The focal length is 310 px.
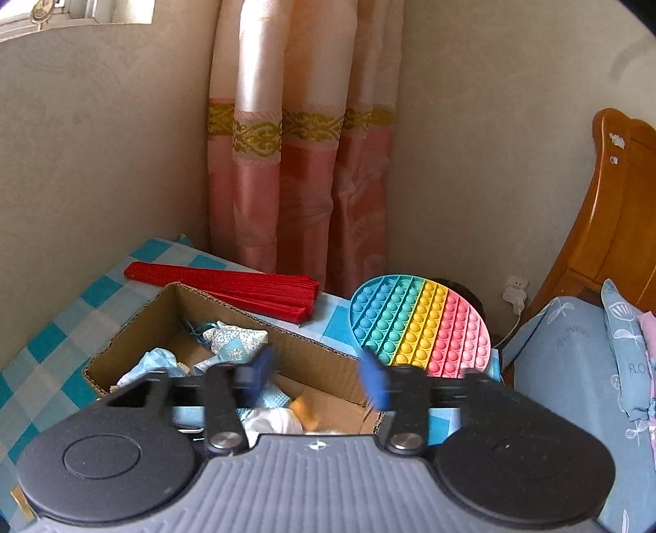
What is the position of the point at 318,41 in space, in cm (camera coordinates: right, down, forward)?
(0.0, -35.6, 34.7)

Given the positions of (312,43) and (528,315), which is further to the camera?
(528,315)

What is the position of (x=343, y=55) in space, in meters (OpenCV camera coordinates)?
(0.038, -0.348, 0.373)

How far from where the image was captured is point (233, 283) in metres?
0.38

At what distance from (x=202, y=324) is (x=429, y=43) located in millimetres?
912

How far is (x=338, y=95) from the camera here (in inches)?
16.46

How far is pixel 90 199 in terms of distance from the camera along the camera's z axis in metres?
0.32

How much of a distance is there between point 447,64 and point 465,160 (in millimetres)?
307

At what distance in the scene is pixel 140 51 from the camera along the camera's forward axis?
10.79 inches

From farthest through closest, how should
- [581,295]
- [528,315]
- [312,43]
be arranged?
[528,315]
[581,295]
[312,43]

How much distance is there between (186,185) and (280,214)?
186mm

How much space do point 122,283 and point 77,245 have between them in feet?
0.29

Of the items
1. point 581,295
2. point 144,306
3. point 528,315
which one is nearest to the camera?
point 144,306

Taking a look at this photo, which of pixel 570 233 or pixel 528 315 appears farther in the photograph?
pixel 528 315

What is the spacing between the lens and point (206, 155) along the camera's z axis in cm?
52.6

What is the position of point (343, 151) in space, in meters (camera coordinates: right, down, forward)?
(0.051, -0.273, 0.596)

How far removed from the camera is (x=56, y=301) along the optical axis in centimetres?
29.9

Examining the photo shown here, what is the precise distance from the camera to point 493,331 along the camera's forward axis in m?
1.08

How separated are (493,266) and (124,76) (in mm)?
1133

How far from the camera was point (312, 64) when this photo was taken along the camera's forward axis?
0.37 m

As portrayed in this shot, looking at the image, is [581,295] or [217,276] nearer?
[217,276]

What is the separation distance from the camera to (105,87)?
259 millimetres

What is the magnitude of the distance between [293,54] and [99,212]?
362 mm
